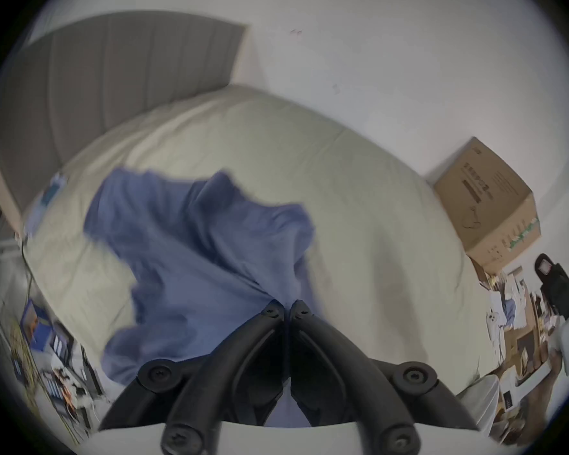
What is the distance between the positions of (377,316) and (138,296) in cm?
36.8

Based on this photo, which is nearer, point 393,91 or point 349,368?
point 349,368

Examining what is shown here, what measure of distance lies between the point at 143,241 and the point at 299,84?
105.2 centimetres

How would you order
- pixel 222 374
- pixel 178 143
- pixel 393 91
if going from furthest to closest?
pixel 393 91 → pixel 178 143 → pixel 222 374

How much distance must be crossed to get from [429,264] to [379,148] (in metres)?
0.753

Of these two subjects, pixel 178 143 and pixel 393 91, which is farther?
pixel 393 91

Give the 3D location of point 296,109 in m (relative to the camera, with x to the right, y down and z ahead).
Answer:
(0.057, -0.592, 0.792)

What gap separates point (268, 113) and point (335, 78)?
499 mm

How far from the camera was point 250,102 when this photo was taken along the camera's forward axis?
2.137 ft

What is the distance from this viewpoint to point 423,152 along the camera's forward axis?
888mm

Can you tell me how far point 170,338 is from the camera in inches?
6.31

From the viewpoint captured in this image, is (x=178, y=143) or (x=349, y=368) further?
(x=178, y=143)

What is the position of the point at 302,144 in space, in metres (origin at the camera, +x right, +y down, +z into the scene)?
(0.057, -0.267, 0.546)

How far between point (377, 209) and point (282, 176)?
11.03 inches

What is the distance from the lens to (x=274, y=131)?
0.540 m

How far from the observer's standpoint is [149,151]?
0.313m

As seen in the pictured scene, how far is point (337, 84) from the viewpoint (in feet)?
2.500

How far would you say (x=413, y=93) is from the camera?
0.658 m

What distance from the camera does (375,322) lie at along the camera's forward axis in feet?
0.870

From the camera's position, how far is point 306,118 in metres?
0.737

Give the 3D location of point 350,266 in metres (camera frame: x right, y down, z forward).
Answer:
(0.121, 0.072, 0.320)

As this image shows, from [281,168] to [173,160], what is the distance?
0.248m

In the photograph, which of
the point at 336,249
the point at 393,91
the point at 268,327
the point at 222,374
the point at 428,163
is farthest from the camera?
the point at 428,163
